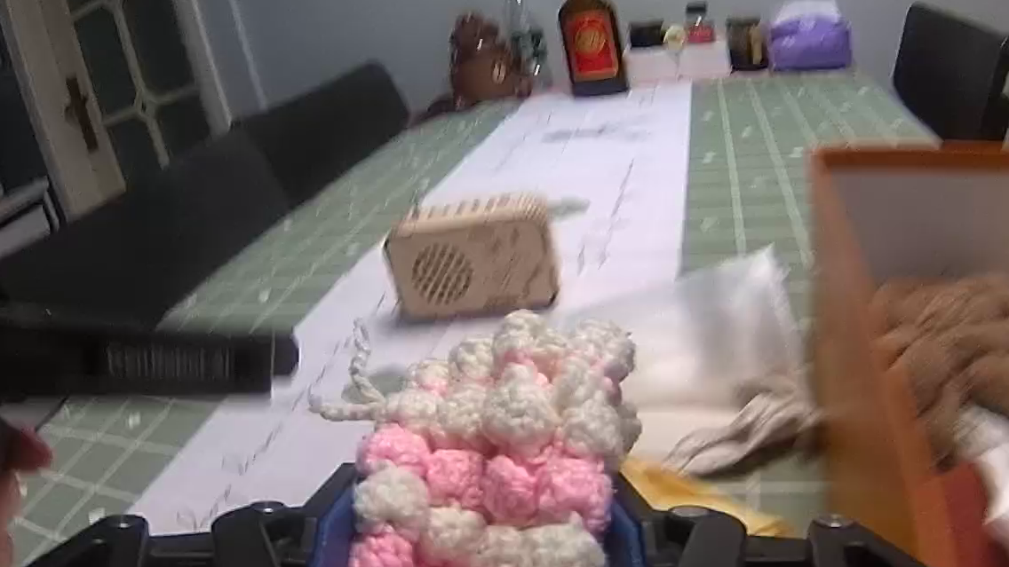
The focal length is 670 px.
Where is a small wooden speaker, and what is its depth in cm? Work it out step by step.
Pixel: (468, 257)
Endpoints: (390, 271), (554, 246)
Apparent size = sqrt((554 - 390)^2 + (271 - 246)^2) = 166 px
True size: about 11.7 cm
Distance from the camera = focal length * true size / apparent size = 670 * 11.7 / 166 = 47.2 cm
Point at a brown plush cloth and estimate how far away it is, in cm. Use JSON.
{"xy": [976, 337], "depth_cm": 23.9}
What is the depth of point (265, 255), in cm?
71.3
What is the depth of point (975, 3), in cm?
87.9
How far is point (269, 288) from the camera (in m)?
0.624
